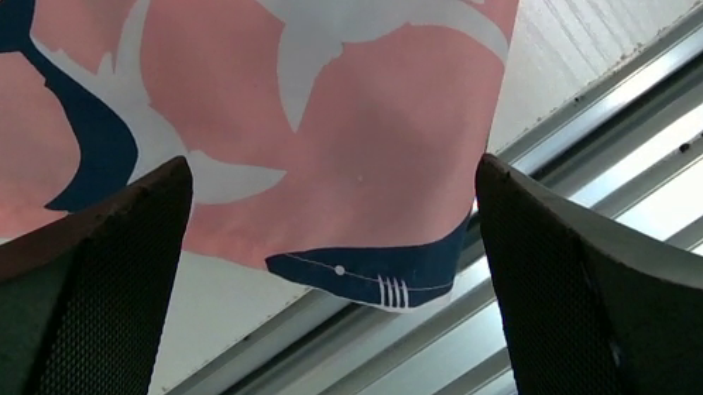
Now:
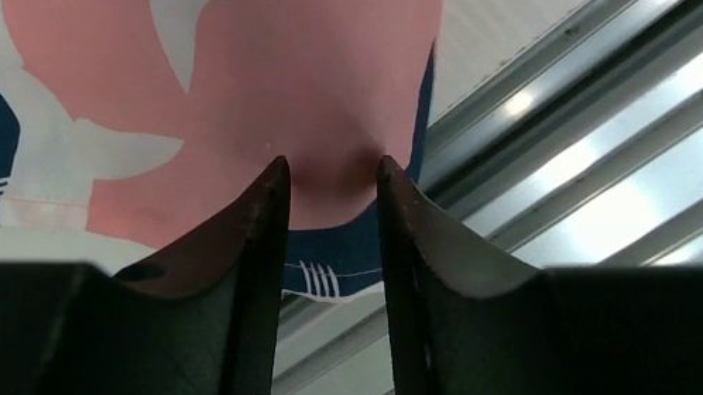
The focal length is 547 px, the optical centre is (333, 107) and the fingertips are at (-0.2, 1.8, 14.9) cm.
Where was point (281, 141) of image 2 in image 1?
[372, 175]
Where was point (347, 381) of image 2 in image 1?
[389, 392]
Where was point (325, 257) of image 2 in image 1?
[401, 272]
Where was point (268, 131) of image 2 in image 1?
[362, 167]
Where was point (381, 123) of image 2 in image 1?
[459, 163]
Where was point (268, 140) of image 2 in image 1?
[361, 174]
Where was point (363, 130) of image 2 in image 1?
[444, 167]
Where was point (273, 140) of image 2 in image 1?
[365, 174]
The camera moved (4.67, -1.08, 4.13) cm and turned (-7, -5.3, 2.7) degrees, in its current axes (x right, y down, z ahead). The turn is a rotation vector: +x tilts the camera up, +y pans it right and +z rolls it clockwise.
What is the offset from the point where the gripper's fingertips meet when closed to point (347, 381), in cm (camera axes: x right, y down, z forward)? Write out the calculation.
In image 1: (389, 392)
Lens distortion: small
With the camera's turn undone = (389, 392) rotated by (7, 5.3, -2.7) degrees = (448, 311)
Disparity in x = 448 - 347 = 101 px
Pixels from centre = 448 - 333 = 115 px
Depth = (focal length * move right - pixels from centre * move ahead) / disparity = (547 * 4.67 - 115 * 4.13) / 101 = (2554.49 - 474.95) / 101 = 2079.54 / 101 = 20.6 cm
Right of the camera = (x - centre x) * depth / focal length = (347 - 333) * 20.6 / 547 = 0.5 cm
Down from the camera = (y - centre y) * depth / focal length = (381 - 107) * 20.6 / 547 = 10.3 cm
From the fingertips = (right, down, depth) - fingertips = (0.5, 10.3, 20.6) - (-0.2, 1.8, 14.9) = (0.7, 8.5, 5.7) cm
Would closing now pinch that exact spot? no
